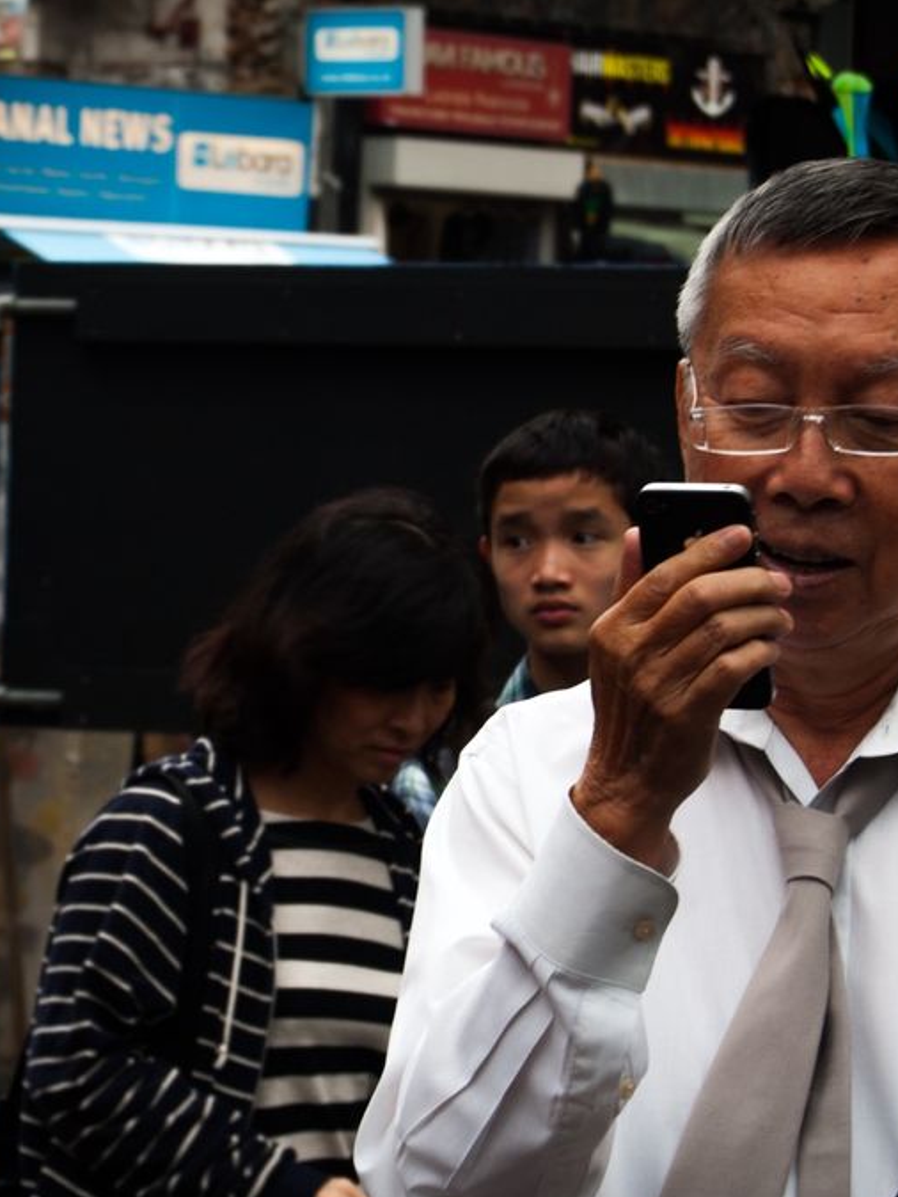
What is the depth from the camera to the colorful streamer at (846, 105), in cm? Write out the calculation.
Edges: (817, 53), (865, 157)
Real span parallel to the image plane ≈ 33.7 cm
Span in pixels = √((865 − 817)² + (157 − 53)²) = 115 px
Focal length ≈ 2530 px
Depth = focal length × real span ÷ span in pixels = 2530 × 33.7 ÷ 115 = 741.4 cm
